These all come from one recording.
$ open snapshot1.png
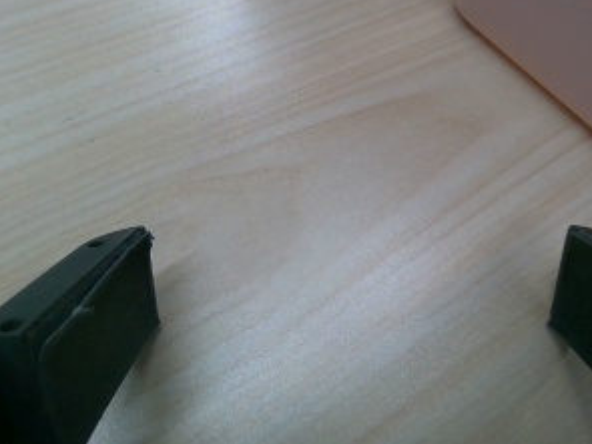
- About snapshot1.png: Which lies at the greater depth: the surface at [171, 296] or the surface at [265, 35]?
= surface at [265, 35]
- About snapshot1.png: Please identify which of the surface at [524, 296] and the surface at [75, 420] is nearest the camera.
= surface at [75, 420]
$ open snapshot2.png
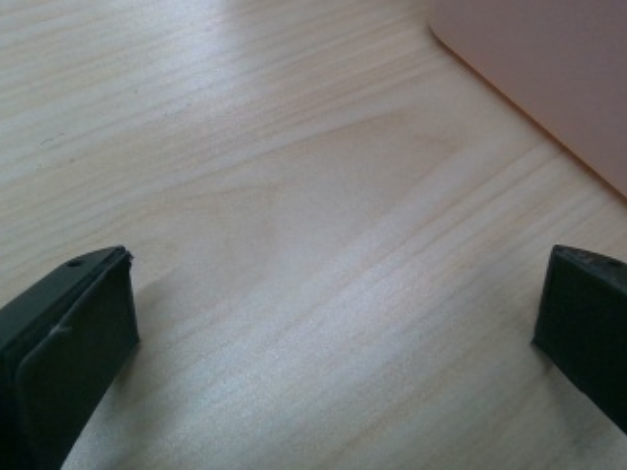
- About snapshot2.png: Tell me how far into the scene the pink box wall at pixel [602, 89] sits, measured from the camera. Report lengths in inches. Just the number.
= 4.2
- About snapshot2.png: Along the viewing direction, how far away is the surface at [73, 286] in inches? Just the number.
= 2.7
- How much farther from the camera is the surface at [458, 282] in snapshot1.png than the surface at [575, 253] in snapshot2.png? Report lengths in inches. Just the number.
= 0.8
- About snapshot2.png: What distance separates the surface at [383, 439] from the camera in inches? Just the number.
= 3.5
